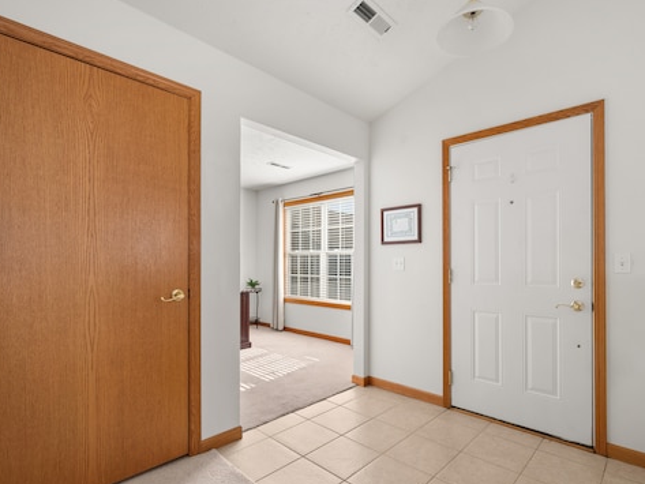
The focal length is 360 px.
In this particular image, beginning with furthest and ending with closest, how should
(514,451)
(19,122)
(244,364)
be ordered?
(244,364) > (514,451) > (19,122)

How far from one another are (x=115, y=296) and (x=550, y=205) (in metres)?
2.81

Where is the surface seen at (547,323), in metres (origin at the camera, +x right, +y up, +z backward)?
(1.59, -0.58, -2.36)

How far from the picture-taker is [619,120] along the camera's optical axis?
6.98ft

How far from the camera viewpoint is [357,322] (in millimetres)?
3573

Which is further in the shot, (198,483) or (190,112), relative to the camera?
(190,112)

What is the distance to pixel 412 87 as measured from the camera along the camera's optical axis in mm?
3233

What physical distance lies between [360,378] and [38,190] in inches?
114

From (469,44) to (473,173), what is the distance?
4.13 feet

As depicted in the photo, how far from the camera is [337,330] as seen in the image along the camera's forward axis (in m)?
5.59

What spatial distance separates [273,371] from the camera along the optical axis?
4048mm

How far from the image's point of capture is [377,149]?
358cm

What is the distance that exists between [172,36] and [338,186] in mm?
3610

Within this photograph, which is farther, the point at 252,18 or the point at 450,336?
the point at 450,336

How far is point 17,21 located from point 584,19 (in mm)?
3225

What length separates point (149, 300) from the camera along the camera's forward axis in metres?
2.17

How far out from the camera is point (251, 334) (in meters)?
6.25

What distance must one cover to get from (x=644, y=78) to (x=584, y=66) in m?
0.36

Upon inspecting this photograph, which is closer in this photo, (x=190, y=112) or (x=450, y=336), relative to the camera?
(x=190, y=112)

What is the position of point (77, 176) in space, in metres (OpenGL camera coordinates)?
(-1.25, 0.33, -1.96)

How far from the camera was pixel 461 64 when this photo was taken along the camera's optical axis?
2930mm

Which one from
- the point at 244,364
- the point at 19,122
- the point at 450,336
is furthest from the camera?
the point at 244,364

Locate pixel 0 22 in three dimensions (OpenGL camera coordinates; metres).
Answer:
(-1.44, 0.98, -1.79)
